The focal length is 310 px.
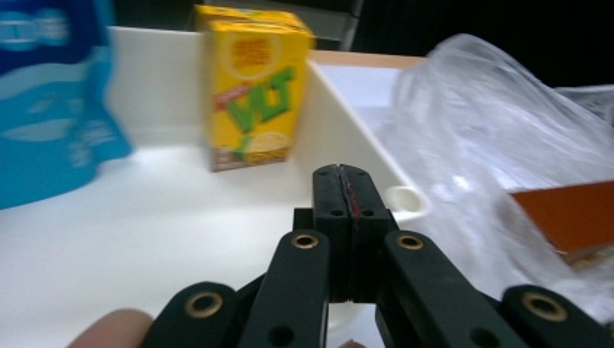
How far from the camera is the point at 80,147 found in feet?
0.629

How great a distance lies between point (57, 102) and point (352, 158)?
164 millimetres

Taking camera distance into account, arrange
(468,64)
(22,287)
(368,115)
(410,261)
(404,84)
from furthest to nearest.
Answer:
(368,115) > (468,64) > (404,84) > (22,287) > (410,261)

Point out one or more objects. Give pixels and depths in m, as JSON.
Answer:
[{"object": "juice carton", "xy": [254, 90], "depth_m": 0.205}, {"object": "white tray", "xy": [109, 239], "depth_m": 0.182}]

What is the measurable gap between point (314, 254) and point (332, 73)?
1.269 ft

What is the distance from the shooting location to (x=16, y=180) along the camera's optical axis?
0.174 metres

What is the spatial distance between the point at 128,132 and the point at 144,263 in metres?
0.116

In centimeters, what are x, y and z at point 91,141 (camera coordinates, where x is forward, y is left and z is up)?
(20.3, 14.0, 2.1)

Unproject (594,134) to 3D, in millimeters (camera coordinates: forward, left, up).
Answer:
(309, -286, 39)

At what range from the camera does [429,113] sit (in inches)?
8.78

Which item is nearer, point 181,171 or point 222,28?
point 222,28

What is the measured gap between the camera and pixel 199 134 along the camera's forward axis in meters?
0.264

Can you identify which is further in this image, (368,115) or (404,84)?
(368,115)

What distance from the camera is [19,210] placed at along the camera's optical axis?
18.3 cm

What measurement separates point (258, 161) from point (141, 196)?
8.6cm

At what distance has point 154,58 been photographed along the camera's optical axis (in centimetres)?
22.3

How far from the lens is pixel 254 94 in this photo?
0.679 feet

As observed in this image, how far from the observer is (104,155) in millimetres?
218
